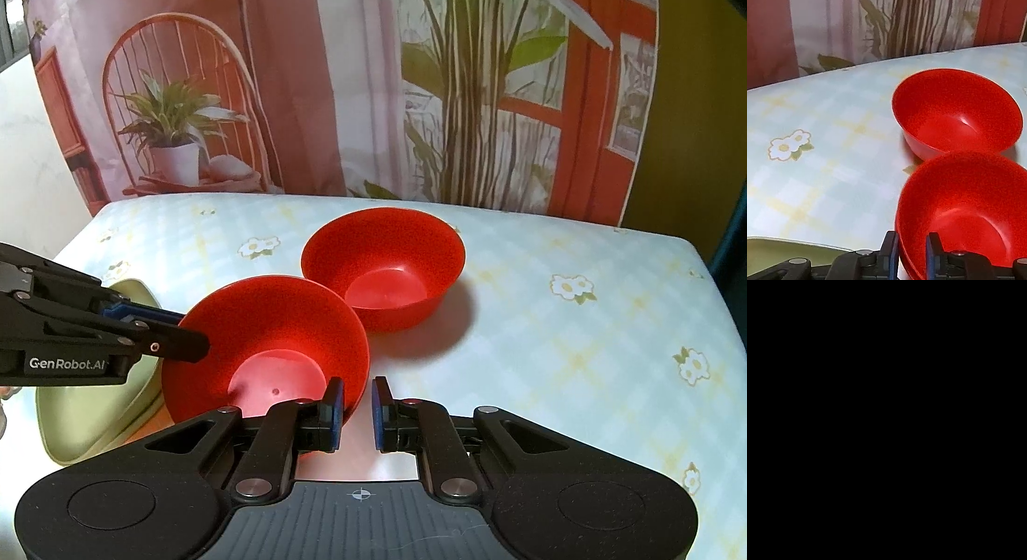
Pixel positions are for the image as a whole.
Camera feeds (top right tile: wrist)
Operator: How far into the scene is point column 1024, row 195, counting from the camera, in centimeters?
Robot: That's 20.2 cm.
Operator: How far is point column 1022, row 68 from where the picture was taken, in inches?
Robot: About 16.3 in from the camera.
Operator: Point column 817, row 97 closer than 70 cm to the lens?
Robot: yes
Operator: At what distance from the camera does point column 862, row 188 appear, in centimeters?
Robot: That's 26.5 cm.
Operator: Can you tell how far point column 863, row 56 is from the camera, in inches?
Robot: 18.7 in.
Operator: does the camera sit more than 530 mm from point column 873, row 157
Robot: no
